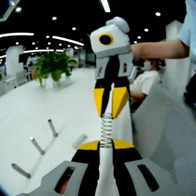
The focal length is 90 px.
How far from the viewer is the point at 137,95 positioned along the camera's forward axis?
81.5 cm

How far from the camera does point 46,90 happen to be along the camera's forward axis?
56.9 centimetres

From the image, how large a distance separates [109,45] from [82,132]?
9.26 inches

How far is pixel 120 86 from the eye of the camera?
13.0cm

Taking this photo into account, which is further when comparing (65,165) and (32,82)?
(32,82)

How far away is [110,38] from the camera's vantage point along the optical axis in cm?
12.8

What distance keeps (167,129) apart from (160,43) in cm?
27.2

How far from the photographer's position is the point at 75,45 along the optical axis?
5.026 m

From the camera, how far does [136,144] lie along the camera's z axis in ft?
0.664

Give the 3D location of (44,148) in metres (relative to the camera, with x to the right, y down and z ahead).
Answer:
(-0.147, 0.132, 0.173)

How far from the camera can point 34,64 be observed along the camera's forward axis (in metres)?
0.546

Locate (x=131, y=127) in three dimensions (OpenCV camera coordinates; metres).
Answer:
(0.108, 0.097, 0.258)

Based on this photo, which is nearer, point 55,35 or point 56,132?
point 56,132

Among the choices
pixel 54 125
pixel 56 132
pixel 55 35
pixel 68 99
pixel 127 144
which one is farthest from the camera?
pixel 55 35

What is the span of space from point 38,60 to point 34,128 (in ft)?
1.806

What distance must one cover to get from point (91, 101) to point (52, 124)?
0.249 m
